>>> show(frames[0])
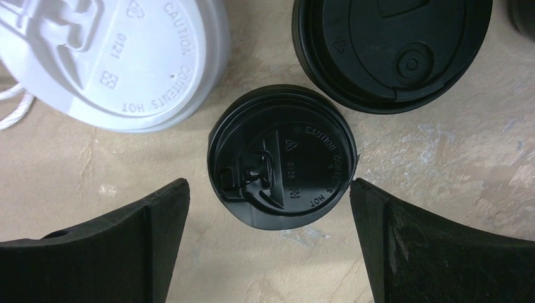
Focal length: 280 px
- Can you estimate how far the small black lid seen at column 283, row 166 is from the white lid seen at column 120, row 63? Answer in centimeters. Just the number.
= 9.4
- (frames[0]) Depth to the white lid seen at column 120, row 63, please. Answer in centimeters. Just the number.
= 11.3
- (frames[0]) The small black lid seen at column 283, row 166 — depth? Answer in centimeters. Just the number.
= 15.8
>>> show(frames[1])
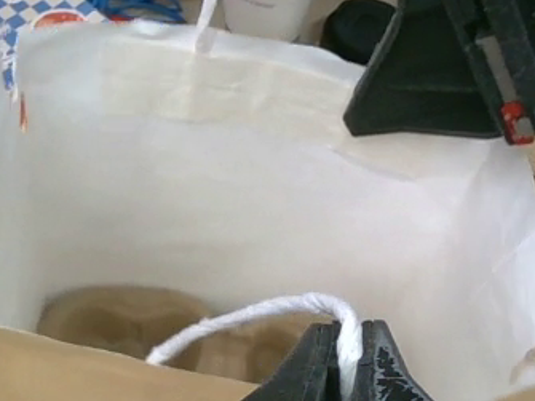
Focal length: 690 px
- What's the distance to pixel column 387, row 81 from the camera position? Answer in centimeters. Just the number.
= 28.2
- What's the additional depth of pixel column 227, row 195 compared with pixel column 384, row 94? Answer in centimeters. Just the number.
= 6.3
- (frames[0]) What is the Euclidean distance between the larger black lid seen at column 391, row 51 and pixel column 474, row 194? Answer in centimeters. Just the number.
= 14.0
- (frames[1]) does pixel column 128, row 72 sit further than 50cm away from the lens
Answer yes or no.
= no
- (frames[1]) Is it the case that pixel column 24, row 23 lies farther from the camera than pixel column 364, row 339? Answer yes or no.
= yes
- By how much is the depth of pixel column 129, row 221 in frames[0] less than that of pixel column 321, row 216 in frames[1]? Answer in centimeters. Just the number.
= 26.0
